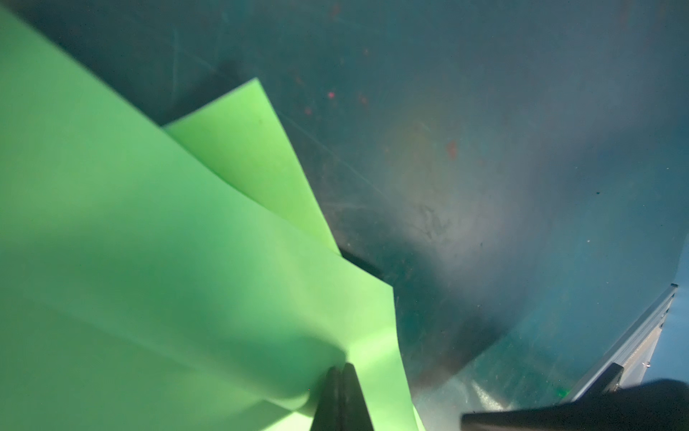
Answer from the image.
Seen from the camera, which is farther off, the spot at [441, 59] or the spot at [514, 265]?

The spot at [514, 265]

Seen from the camera, which is farther off, the spot at [626, 295] or the spot at [411, 138]?

The spot at [626, 295]

Seen from the camera, which is farther off, the spot at [610, 80] or the spot at [336, 55]?

The spot at [610, 80]

What's the distance from my viewpoint to the spot at [345, 383] in centimeters?

7.9 cm

How far is the spot at [441, 59] located from the spot at [610, 80] in centimeters?

12.9 cm

If you measured straight from the spot at [345, 383] to the spot at [411, 138] with a ruler, what would you get in centimeters?

8.1 cm

